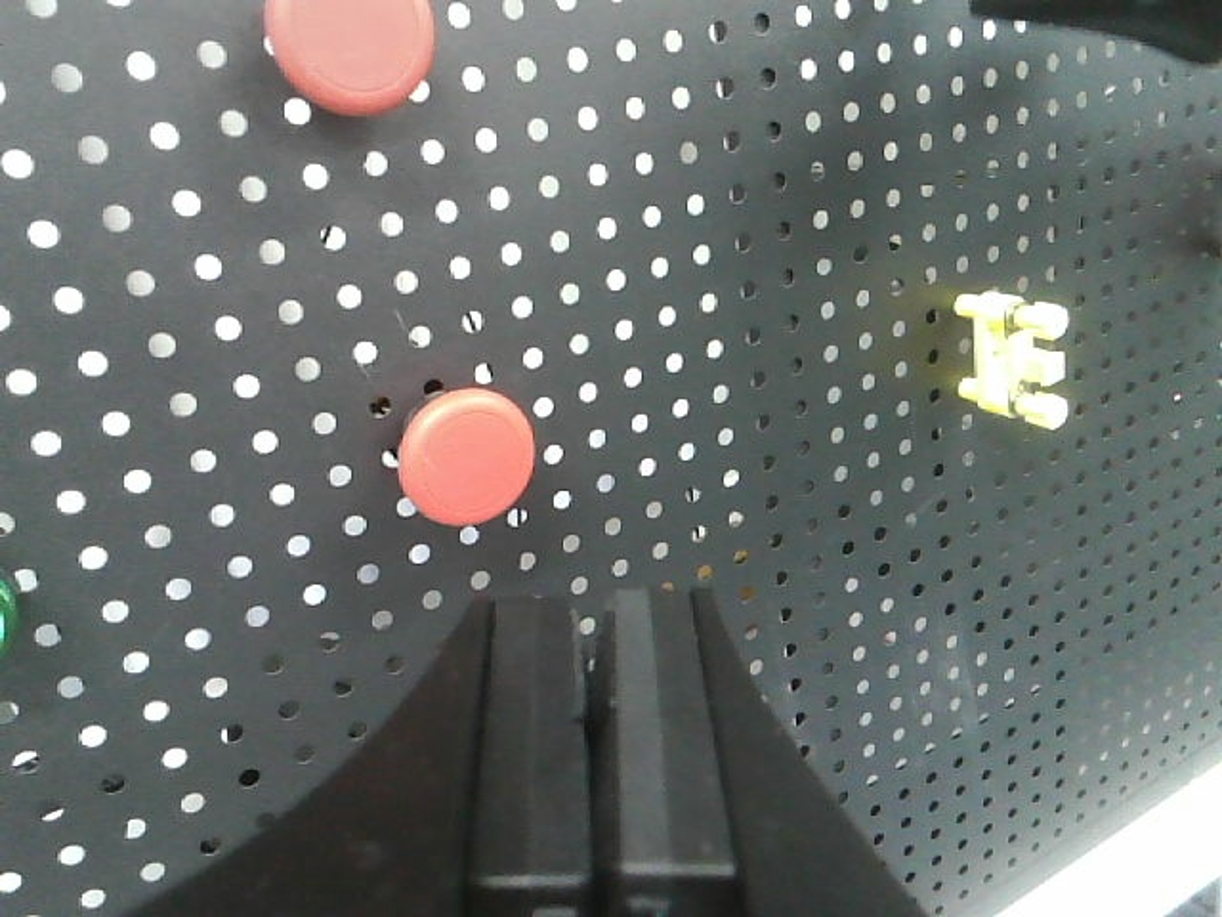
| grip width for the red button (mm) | 39 |
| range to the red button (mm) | 256 |
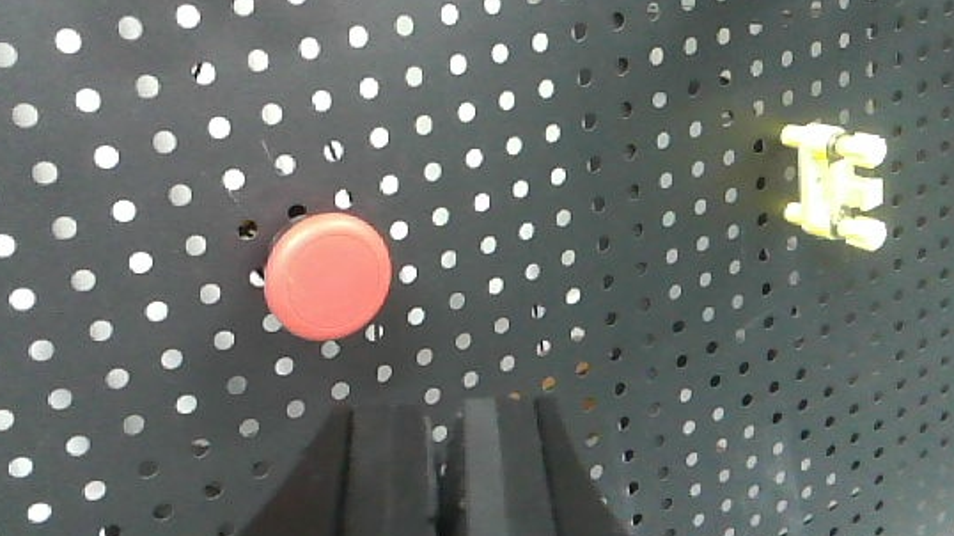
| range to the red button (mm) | 256 |
